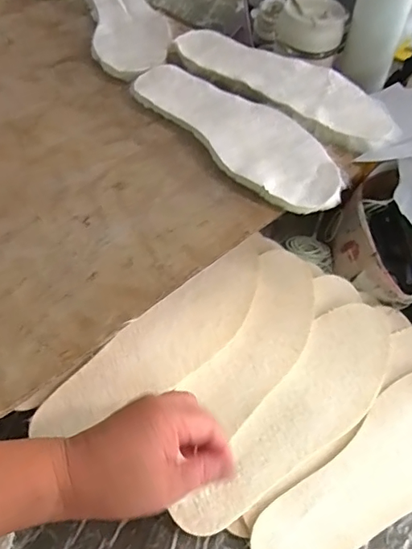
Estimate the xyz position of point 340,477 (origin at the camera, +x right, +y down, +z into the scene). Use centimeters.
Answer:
(11.9, 17.9, 42.6)

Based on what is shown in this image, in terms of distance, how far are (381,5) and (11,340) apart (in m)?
0.532

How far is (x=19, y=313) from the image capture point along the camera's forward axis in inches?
14.93

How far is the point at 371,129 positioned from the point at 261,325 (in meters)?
0.229

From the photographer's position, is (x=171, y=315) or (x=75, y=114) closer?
(x=171, y=315)

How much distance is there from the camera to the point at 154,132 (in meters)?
0.528

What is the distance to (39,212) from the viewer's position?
0.447 metres

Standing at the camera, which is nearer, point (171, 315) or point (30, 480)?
point (30, 480)

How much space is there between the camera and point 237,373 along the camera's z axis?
17.47 inches

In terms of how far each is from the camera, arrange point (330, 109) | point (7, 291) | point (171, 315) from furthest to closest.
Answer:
point (330, 109)
point (171, 315)
point (7, 291)

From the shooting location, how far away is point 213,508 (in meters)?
0.402

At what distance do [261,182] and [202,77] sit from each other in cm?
19.5

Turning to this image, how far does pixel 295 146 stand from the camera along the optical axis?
48.4 cm

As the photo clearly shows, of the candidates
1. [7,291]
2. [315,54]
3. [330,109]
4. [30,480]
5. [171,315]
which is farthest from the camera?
[315,54]

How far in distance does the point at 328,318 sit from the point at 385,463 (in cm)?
14.3

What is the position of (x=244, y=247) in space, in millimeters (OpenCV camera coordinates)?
(40, -28, 507)

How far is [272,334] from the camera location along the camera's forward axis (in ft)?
1.531

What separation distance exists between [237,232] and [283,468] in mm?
210

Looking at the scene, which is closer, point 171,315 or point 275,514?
point 275,514

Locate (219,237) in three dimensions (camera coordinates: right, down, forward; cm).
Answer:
(1.2, -3.3, 42.9)

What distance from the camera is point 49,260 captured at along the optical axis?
1.352 feet

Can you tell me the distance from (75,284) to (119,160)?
16.2cm

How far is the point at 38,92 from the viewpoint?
582 millimetres
